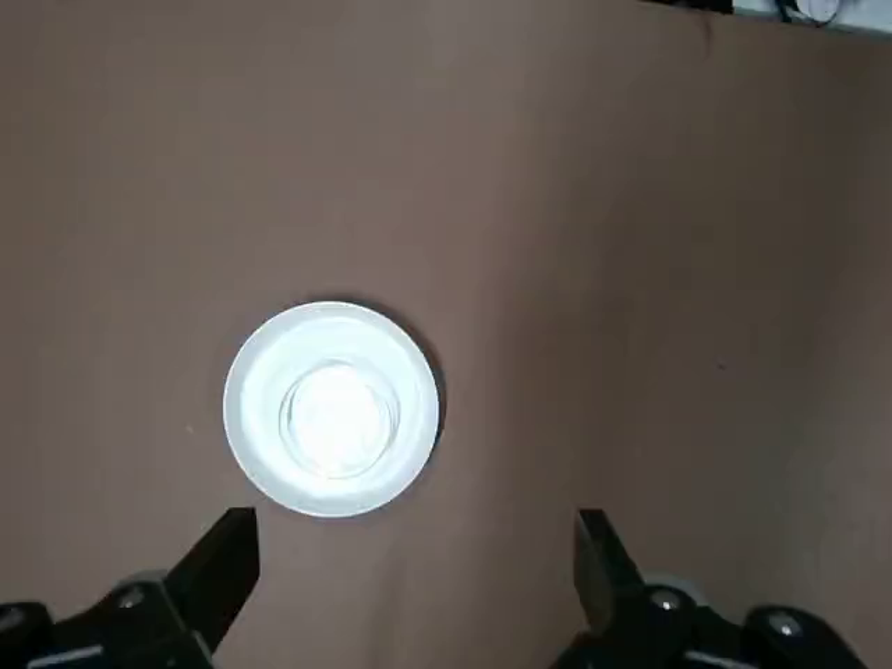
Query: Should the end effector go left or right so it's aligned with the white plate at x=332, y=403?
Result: left
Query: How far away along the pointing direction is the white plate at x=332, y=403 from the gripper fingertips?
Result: about 0.312 m
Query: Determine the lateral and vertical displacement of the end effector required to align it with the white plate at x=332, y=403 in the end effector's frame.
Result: 0.098 m to the left; 0.043 m down
